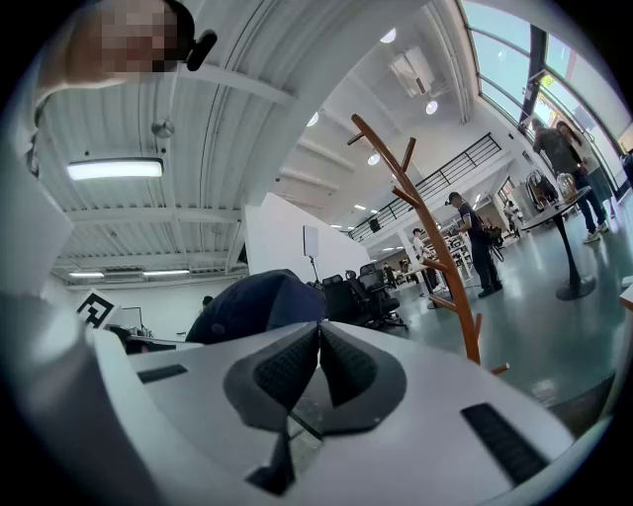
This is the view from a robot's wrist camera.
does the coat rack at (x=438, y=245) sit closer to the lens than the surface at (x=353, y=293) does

yes

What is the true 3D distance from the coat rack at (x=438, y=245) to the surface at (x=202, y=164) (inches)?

93 inches

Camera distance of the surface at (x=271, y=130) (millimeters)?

1333 millimeters

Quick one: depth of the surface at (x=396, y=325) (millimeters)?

2058 millimeters

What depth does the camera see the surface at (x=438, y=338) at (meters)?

1.29 meters

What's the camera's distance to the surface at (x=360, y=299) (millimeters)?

2158 millimeters

